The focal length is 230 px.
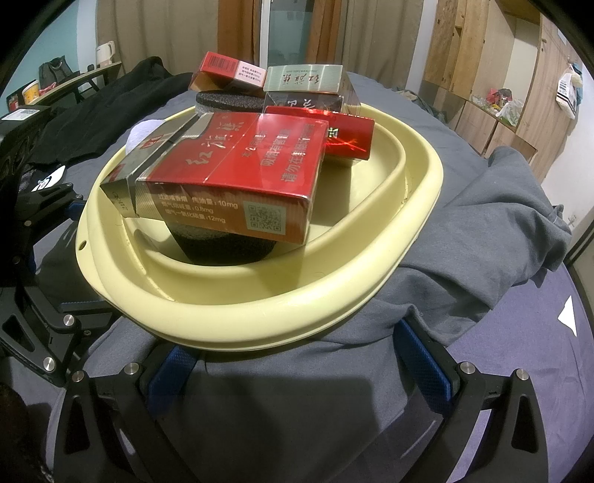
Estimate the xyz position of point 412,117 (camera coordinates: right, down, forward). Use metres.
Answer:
(0.179, -0.208, 0.285)

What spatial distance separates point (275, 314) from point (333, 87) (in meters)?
0.166

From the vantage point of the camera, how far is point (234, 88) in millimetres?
183

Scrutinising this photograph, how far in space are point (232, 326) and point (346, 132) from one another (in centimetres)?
12.2

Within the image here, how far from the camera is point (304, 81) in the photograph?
144 millimetres

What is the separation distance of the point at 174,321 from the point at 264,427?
62 mm

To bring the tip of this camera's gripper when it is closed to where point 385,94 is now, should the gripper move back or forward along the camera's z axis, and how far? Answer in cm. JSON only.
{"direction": "forward", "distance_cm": 23.0}

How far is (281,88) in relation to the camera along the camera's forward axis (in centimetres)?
15.0

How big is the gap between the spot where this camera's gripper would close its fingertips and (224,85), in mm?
221

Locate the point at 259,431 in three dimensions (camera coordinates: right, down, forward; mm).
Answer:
(-17, 78, 76)

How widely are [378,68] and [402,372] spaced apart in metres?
1.957

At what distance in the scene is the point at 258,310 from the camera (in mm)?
61

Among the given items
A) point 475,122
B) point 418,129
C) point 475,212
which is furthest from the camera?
point 475,122

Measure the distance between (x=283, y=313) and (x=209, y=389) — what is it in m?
0.063

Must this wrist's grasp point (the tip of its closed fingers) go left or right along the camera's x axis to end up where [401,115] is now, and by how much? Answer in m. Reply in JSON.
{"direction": "right", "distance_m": 0.159}

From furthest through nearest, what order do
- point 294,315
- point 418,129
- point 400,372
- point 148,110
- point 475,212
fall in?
point 148,110 → point 418,129 → point 475,212 → point 400,372 → point 294,315

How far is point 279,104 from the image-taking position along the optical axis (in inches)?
6.10

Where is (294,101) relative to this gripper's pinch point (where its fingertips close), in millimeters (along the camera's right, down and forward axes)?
(-4, -152, 23)

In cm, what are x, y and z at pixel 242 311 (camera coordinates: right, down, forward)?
(-1.5, 1.7, 6.0)

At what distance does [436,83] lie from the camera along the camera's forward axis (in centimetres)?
115.8

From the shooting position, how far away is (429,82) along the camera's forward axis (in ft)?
4.249

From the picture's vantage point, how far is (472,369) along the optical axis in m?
0.062

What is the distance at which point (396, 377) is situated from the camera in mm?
95

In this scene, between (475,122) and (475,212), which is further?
(475,122)

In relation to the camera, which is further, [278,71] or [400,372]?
[278,71]

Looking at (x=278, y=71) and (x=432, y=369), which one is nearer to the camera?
(x=432, y=369)

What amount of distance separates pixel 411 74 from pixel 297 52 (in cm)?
95.1
